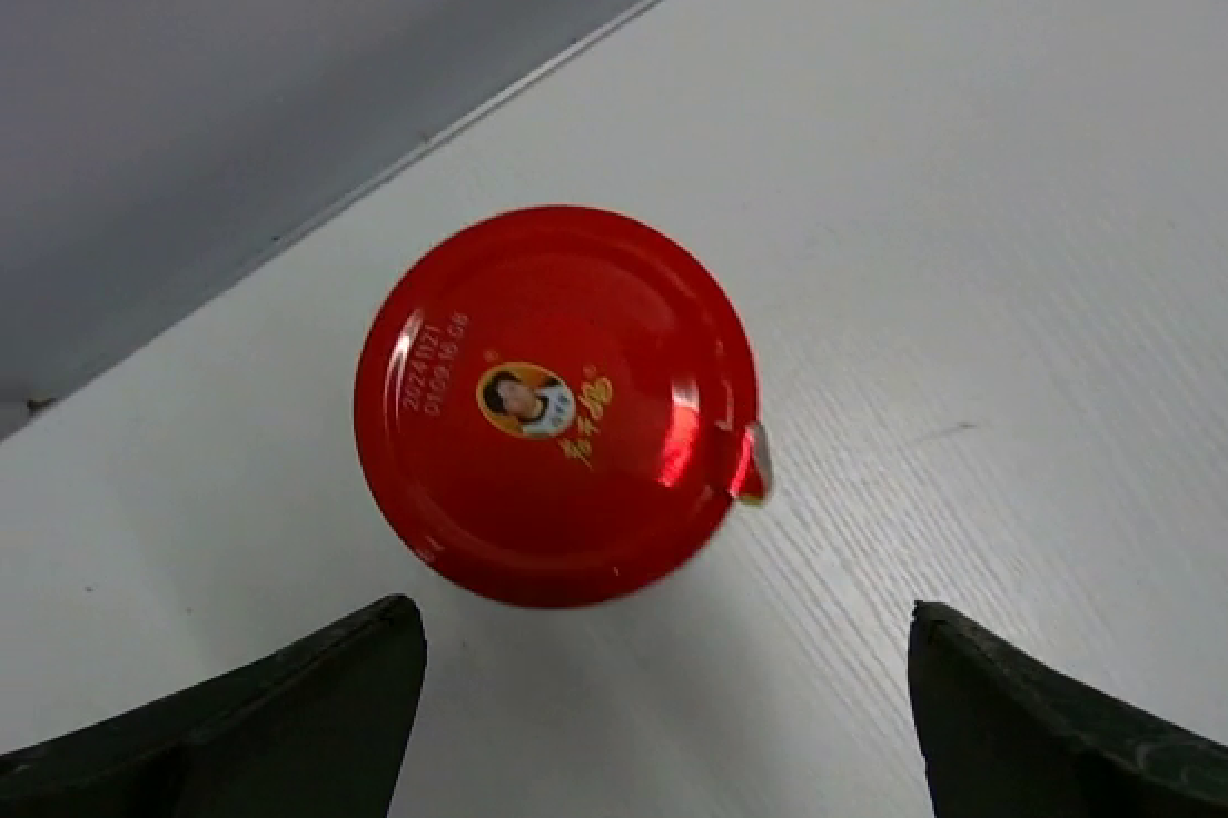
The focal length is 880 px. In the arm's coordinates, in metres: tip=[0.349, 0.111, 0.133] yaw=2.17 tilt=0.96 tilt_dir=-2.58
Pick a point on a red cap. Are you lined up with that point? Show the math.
Red cap: pixel (559, 434)
Where the gripper would land if it went straight down: (660, 605)
Error right in the picture ≈ -0.015 m
Error up in the picture ≈ 0.029 m
Picture right, in the arm's axes = (cos(yaw), sin(yaw)) = (cos(2.17), sin(2.17)) = (-0.564, 0.826)
Picture up, in the arm's axes = (-sin(yaw), cos(yaw)) = (-0.826, -0.564)
Move = error right × picture right + error up × picture up = -0.015 × (-0.564, 0.826) + 0.029 × (-0.826, -0.564) = (-0.015, -0.029) m
New position = tip + move = (0.349, 0.111) + (-0.015, -0.029) = (0.334, 0.082) m
Length of the move = √((-0.015)² + (-0.029)²) = 0.033 m
Lined up (within 0.02 m)? 0.033 ≥ 0.02, so no
